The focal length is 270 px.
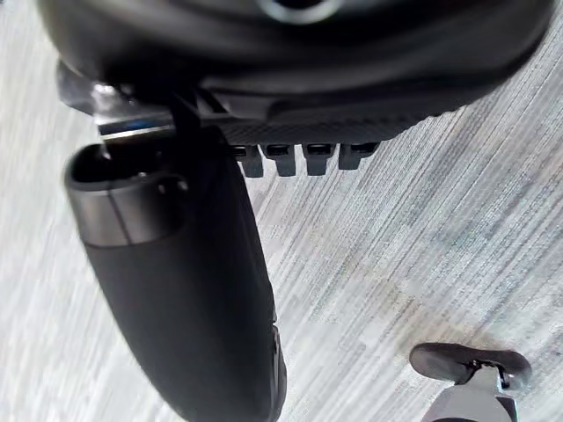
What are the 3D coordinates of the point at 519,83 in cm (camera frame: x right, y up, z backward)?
(41.1, 23.1, -45.8)

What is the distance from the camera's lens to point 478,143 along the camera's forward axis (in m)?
0.49

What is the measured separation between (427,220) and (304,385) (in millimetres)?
496

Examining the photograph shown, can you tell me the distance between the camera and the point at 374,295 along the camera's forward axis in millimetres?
579

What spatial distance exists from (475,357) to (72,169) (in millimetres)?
644

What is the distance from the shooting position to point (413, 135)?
0.55 metres

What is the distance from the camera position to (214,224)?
5.1 centimetres

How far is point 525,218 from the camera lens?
452mm

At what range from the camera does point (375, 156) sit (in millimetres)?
585

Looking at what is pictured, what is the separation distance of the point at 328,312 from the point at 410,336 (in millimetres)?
179

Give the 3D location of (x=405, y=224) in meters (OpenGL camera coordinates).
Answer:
(0.249, -0.020, -0.549)

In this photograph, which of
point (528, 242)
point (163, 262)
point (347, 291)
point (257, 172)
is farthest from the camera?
point (347, 291)

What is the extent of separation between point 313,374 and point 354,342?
0.14 meters

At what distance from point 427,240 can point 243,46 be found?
1.871 ft

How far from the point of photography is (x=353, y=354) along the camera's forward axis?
1.968 ft

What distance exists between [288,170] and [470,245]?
1.552 feet

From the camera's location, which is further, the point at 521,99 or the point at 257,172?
the point at 521,99

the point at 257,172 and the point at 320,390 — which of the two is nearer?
the point at 257,172

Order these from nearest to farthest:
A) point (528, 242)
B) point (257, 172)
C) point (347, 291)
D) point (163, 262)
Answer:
point (163, 262), point (257, 172), point (528, 242), point (347, 291)

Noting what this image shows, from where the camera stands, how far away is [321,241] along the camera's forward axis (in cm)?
64.6

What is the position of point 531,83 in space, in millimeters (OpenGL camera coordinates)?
(426, 228, -448)

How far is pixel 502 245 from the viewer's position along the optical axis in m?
0.47

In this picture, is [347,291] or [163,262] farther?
[347,291]
